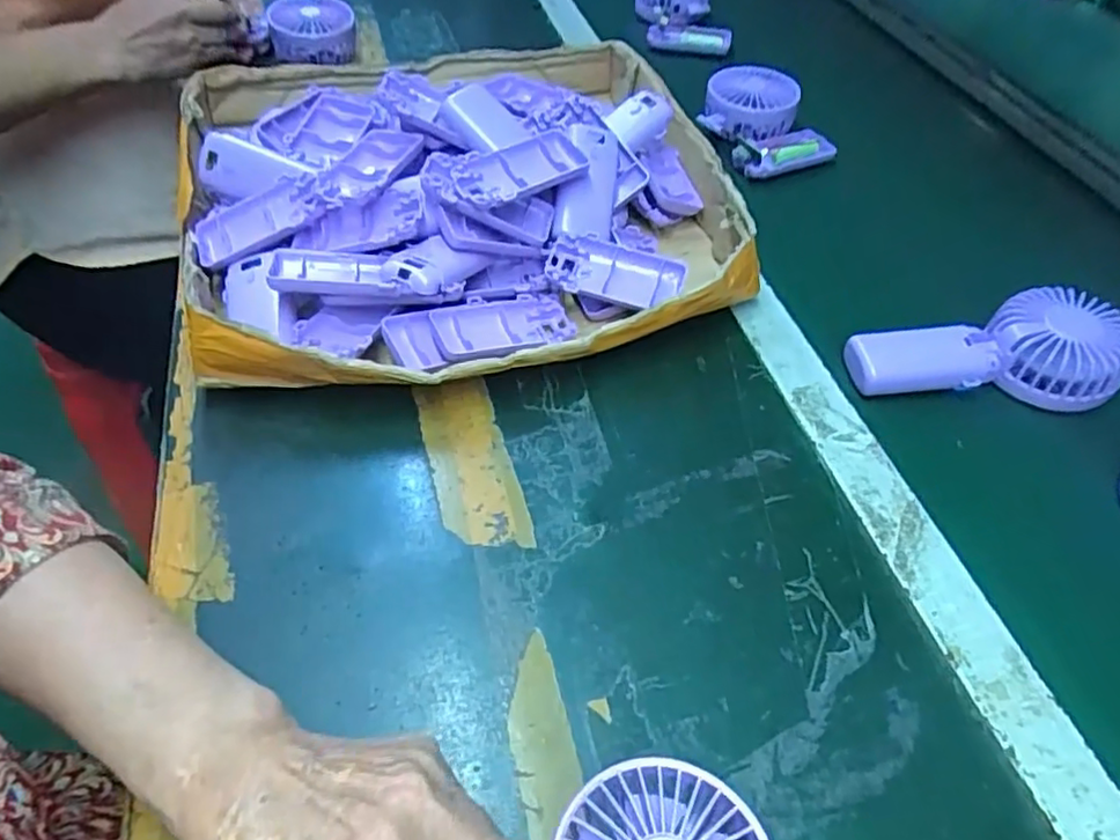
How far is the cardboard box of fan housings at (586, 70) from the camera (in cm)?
55.5
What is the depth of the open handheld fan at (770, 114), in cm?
68.0
